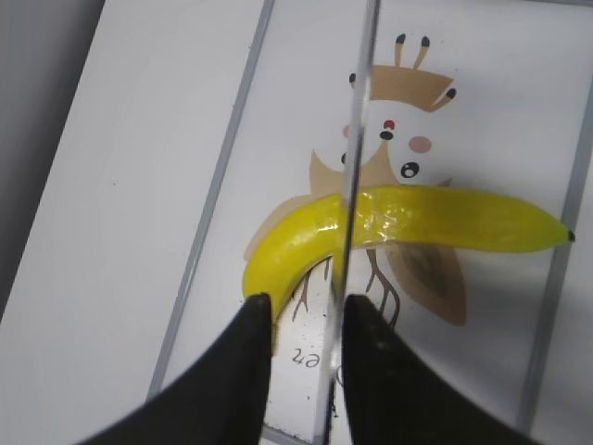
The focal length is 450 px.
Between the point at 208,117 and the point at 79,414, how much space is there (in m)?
0.230

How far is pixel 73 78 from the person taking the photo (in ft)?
1.199

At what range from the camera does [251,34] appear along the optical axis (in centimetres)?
31.4

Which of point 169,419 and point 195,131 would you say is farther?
point 195,131

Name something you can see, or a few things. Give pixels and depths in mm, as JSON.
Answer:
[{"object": "blade", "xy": [357, 140], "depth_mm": 283}]

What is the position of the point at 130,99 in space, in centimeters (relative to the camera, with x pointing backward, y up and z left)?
(-33.9, 8.1, 12.5)

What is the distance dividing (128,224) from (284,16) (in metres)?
0.182

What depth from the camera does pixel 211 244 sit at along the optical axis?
1.006 feet

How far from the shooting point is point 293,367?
11.10 inches

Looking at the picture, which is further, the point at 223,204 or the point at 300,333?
the point at 223,204

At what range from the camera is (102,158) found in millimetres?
341

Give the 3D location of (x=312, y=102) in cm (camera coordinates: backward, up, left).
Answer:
(-29.5, 6.9, -0.9)

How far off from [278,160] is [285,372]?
13.4 cm

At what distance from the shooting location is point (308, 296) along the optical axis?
283mm

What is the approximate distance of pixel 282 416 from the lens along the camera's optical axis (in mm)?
281

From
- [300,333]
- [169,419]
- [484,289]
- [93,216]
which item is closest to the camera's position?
[169,419]

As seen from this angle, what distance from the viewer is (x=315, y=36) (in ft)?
0.982

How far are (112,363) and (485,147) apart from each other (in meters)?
0.285
